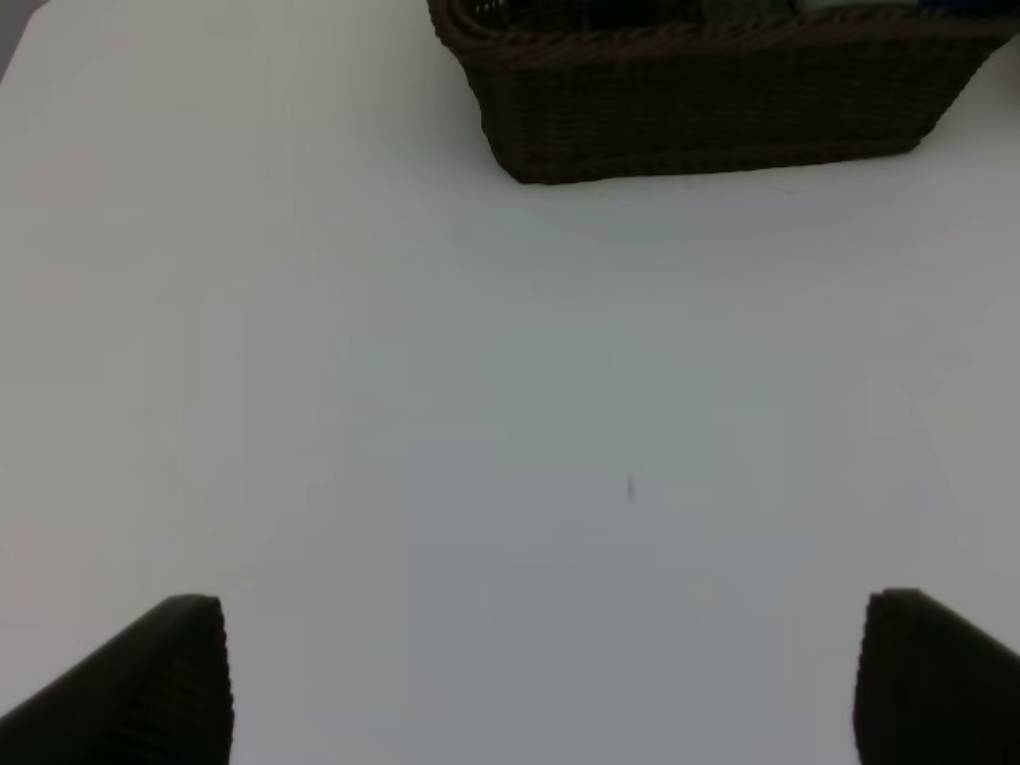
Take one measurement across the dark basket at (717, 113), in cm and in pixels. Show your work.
Physical span ≈ 24.0 cm
Opposite edges: (474, 92), (958, 92)
Apparent span = 958 − 474 = 484 px
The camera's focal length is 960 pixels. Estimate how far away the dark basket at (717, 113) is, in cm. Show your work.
Distance = focal length × physical span / apparent span = 960 × 24.0 / 484 = 47.6 cm
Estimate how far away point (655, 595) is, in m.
0.395
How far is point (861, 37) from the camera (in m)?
0.437
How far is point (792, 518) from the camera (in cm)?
41.5
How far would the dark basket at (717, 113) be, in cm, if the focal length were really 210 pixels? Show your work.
Distance = focal length × physical span / apparent span = 210 × 24.0 / 484 = 10.4 cm
